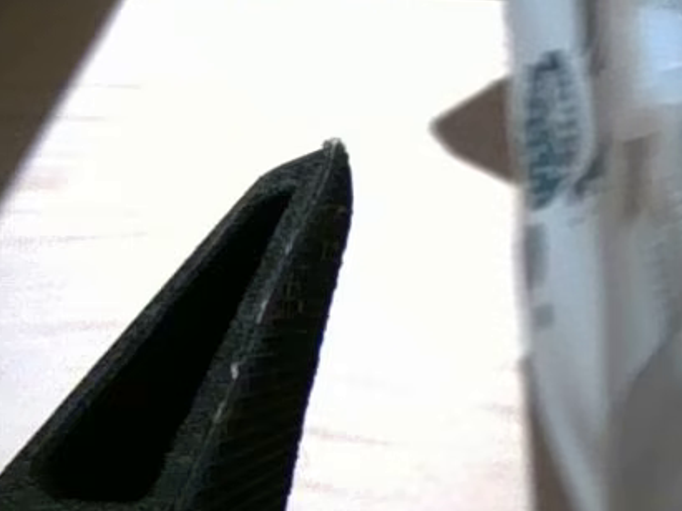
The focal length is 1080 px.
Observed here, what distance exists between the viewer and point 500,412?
0.311m

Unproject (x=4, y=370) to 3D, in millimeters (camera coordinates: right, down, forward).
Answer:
(-96, 33, 345)

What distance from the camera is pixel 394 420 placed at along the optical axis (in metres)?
0.313

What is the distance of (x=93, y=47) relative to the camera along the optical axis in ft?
1.503

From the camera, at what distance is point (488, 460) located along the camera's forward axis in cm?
30.1

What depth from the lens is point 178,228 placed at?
380 mm

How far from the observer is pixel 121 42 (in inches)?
18.04

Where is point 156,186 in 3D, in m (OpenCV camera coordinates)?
(-0.062, -0.024, 0.396)

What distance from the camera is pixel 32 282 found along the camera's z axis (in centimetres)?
36.9

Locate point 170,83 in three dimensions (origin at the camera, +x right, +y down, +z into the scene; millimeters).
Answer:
(-64, -66, 437)

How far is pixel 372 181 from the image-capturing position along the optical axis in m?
0.385

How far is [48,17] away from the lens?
0.476m
